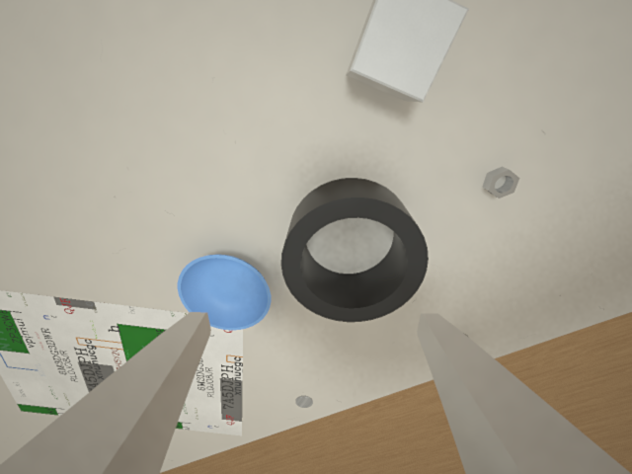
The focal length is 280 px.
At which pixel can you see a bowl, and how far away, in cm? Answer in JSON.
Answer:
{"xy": [224, 291], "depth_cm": 27.3}

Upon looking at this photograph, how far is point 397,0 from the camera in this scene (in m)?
0.14

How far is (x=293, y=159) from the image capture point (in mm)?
218

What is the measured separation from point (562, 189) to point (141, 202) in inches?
13.34

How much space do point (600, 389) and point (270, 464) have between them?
191.6 centimetres

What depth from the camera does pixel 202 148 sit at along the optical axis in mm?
217

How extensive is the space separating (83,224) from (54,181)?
0.131ft

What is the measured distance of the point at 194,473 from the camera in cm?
193.9

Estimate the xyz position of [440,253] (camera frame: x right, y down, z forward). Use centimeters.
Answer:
(11.0, 1.4, 25.0)

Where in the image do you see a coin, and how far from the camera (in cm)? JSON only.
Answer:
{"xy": [304, 401], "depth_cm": 34.6}

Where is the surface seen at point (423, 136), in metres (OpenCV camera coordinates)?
(0.078, -0.073, 0.207)

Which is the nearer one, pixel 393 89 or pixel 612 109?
pixel 393 89

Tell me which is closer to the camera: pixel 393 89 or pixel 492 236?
pixel 393 89

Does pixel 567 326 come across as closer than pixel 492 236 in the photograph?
No

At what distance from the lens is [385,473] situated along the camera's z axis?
1.85m

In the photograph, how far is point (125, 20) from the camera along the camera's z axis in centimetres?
18.3

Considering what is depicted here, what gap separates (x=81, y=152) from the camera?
0.728ft

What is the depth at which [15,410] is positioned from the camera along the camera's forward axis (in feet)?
1.25

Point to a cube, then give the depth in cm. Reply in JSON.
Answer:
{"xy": [405, 45], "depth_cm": 14.6}

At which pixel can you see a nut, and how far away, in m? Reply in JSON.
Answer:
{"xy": [505, 187], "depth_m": 0.217}

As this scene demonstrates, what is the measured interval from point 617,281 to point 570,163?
0.439 feet
